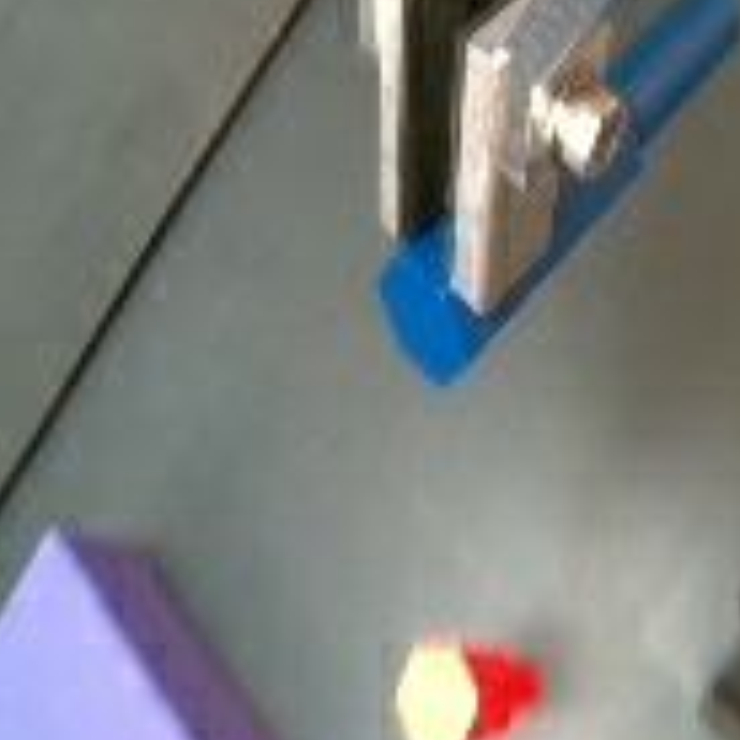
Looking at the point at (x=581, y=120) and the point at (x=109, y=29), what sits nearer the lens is the point at (x=581, y=120).
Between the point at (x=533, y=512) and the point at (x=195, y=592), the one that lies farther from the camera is the point at (x=195, y=592).
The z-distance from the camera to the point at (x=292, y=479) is 35.3 centimeters.
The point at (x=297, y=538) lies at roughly 34.7 centimeters from the camera.
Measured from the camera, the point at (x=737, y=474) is 28.8 centimeters away.
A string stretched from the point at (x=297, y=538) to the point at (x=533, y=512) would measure 9.8 centimeters.
